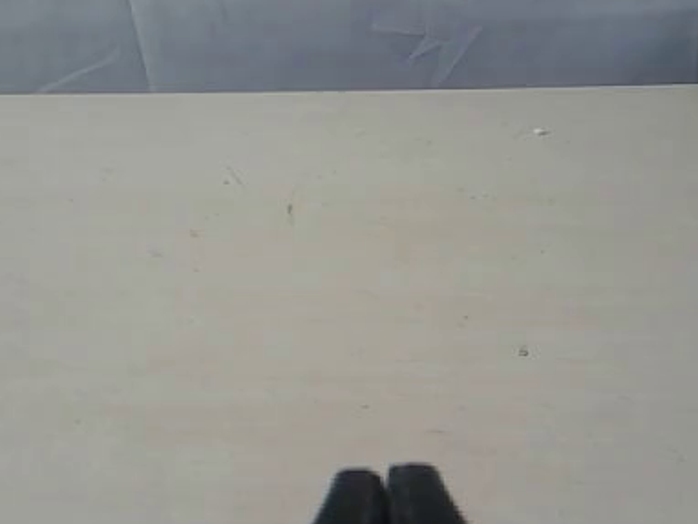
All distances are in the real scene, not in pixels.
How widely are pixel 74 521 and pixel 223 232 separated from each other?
0.21m

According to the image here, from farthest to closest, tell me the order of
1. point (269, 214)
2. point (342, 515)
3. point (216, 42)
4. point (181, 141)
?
point (216, 42), point (181, 141), point (269, 214), point (342, 515)

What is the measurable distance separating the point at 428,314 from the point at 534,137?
0.677ft

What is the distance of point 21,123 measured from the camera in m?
0.65

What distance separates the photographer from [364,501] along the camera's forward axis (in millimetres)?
103

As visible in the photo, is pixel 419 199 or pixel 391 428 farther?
pixel 419 199

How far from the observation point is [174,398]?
0.39 m

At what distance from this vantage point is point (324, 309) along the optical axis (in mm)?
444

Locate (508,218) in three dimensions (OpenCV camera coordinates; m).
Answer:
(0.091, -0.025, 0.509)

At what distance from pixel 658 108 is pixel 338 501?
1.879 ft

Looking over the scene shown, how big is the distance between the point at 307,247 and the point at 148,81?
1.228 feet

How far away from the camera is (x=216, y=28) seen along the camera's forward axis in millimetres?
763

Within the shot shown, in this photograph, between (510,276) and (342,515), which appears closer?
(342,515)

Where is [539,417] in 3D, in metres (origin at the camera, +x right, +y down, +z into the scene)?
(0.080, 0.065, 0.372)

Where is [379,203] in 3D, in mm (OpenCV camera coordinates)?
(18, -34, 530)

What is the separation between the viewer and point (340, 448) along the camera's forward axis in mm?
363

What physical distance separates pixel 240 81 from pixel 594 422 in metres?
0.51

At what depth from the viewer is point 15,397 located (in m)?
0.40

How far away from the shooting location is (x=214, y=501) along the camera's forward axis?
34.4 centimetres

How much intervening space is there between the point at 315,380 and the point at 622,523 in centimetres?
14.3

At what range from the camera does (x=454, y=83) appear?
76.2 centimetres

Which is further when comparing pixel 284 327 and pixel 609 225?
pixel 609 225

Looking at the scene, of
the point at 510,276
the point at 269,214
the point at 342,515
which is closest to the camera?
the point at 342,515
